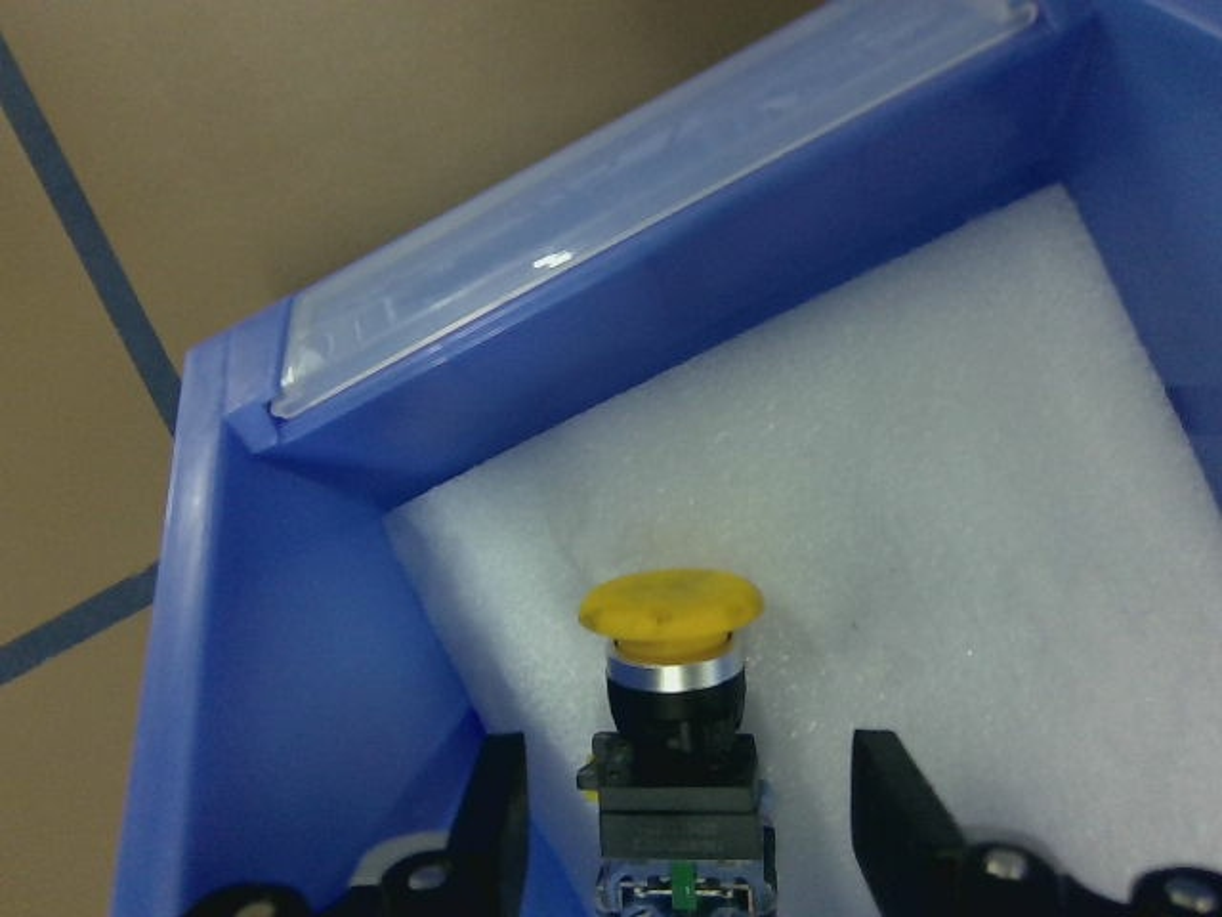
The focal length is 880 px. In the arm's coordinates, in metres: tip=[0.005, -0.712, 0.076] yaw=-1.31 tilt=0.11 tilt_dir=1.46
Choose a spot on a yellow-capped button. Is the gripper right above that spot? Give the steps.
Yellow-capped button: pixel (669, 652)
Spot straight below the gripper: (687, 735)
Offset right in the picture ≈ -0.004 m
Offset up in the picture ≈ 0.016 m
Picture right, in the arm's axes = (cos(yaw), sin(yaw)) = (cos(-1.31), sin(-1.31)) = (0.258, -0.966)
Picture up, in the arm's axes = (-sin(yaw), cos(yaw)) = (0.966, 0.258)
Move = offset right × picture right + offset up × picture up = -0.004 × (0.258, -0.966) + 0.016 × (0.966, 0.258) = (0.014, 0.008) m
Target = tip + move = (0.005, -0.712) + (0.014, 0.008) = (0.019, -0.704) m
Distance to move = √(0.014² + 0.008²) = 0.016 m
Lined up (within 0.02 m)? 0.016 < 0.02, so yes
